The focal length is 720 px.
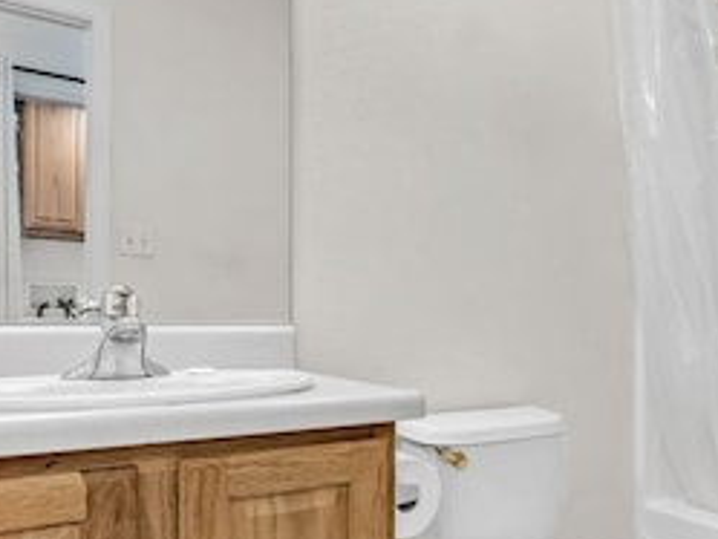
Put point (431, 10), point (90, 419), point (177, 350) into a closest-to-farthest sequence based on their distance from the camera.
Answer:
point (90, 419)
point (177, 350)
point (431, 10)

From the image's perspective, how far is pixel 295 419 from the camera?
0.94 meters

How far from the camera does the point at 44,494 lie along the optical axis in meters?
0.83

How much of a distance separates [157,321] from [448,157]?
0.76 meters

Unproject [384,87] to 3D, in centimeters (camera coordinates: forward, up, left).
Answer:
(170, 41, -8)

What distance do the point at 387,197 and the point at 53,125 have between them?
0.66 meters

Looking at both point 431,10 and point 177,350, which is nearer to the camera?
point 177,350

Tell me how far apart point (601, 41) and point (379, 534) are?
159cm

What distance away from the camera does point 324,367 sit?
5.21ft

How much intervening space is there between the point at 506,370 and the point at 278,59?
2.96 ft

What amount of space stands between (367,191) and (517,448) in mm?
671

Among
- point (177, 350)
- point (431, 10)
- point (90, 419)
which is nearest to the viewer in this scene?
point (90, 419)

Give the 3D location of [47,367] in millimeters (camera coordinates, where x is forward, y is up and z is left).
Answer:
(1377, -177, 517)

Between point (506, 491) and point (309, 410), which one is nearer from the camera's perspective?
point (309, 410)

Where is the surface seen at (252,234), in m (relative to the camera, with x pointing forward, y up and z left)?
(1.56, 0.07, 0.20)

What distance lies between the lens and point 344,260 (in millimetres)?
1636

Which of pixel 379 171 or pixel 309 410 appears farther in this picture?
pixel 379 171

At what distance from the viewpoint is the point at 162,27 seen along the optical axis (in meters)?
1.56

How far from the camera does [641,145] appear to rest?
1.83m

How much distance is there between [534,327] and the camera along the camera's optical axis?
1.85 m

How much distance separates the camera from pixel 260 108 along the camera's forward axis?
1592mm

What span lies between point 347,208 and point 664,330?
0.88 m

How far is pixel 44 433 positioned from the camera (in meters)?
0.82
